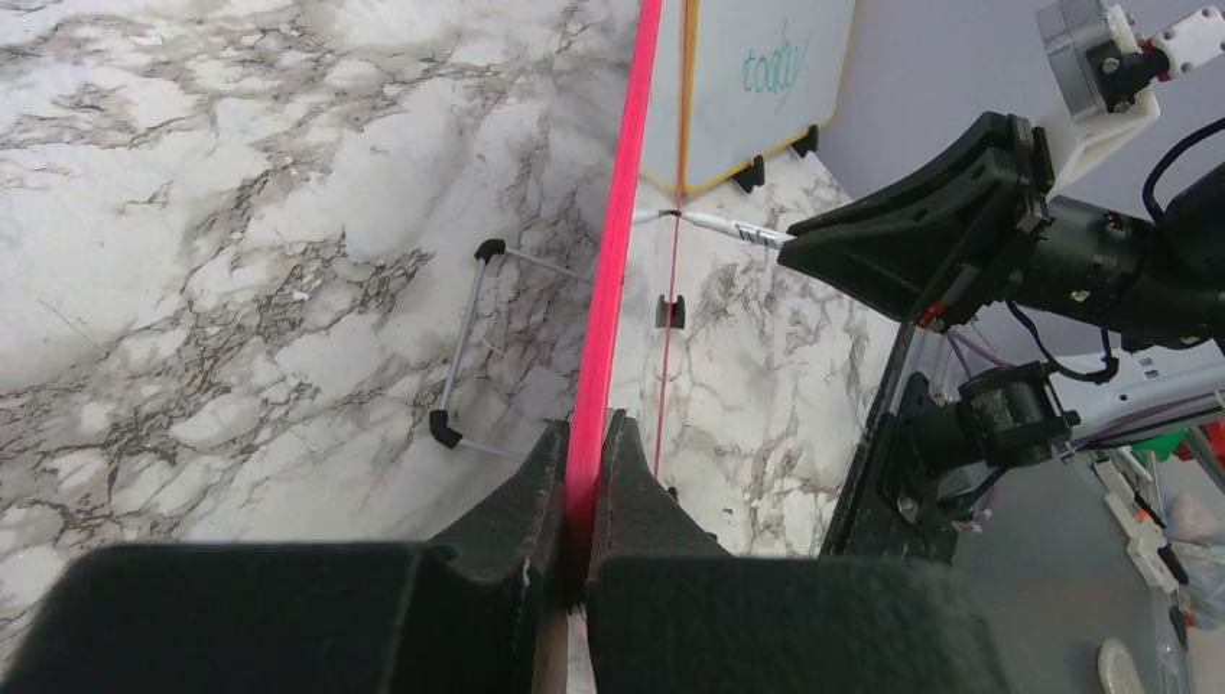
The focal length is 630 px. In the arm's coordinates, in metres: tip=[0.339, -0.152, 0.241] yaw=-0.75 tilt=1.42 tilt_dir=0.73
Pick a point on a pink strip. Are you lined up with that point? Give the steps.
Pink strip: at (614, 245)
Where the gripper would land if lowered straight down: (369, 581)
Error right in the picture ~ -0.012 m (as if seen from straight overhead; perspective puts the point's pixel right of the landing spot)
Error up in the picture ~ 0.030 m
Picture right, in the arm's axes = (cos(yaw), sin(yaw)) = (cos(-0.75), sin(-0.75)) = (0.732, -0.682)
Picture up, in the arm's axes = (-sin(yaw), cos(yaw)) = (0.682, 0.732)
Move = error right * picture right + error up * picture up = -0.012 * (0.732, -0.682) + 0.030 * (0.682, 0.732) = (0.012, 0.030) m
New position = tip + move = (0.339, -0.152) + (0.012, 0.030) = (0.351, -0.122) m
Distance to move = sqrt(0.012**2 + 0.030**2) = 0.032 m
Lined up (within 0.02 m)? 0.032 >= 0.02, so no
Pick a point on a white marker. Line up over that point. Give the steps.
White marker: at (763, 237)
Where the gripper would land if lowered straight down: (369, 581)
Error right in the picture ~ 0.157 m
Error up in the picture ~ 0.185 m
Picture right, in the arm's axes = (cos(yaw), sin(yaw)) = (cos(-0.75), sin(-0.75)) = (0.732, -0.682)
Picture up, in the arm's axes = (-sin(yaw), cos(yaw)) = (0.682, 0.732)
Move = error right * picture right + error up * picture up = 0.157 * (0.732, -0.682) + 0.185 * (0.682, 0.732) = (0.241, 0.028) m
New position = tip + move = (0.339, -0.152) + (0.241, 0.028) = (0.580, -0.124) m
Distance to move = sqrt(0.241**2 + 0.028**2) = 0.243 m
Lined up before moving (within 0.02 m)? 0.243 >= 0.02, so no
